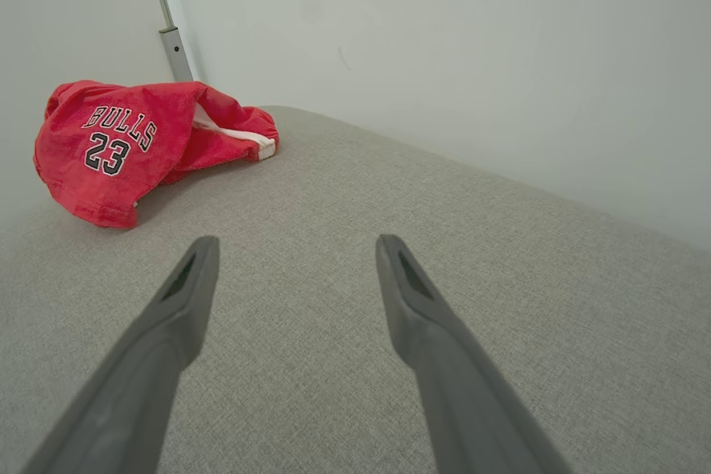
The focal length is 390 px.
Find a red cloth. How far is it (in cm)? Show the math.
Position in the image: (122, 142)
Edges: (35, 153), (268, 156)
Size in the image = √((268 − 35)² + (156 − 153)²) = 233 px
True size ≈ 20.4 cm
Depth = focal length × true size / size in the image = 390 × 20.4 / 233 = 34.1 cm
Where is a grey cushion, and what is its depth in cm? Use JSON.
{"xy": [655, 348], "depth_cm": 19.8}
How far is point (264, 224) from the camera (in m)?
0.311
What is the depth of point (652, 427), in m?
0.168
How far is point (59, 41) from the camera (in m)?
0.786
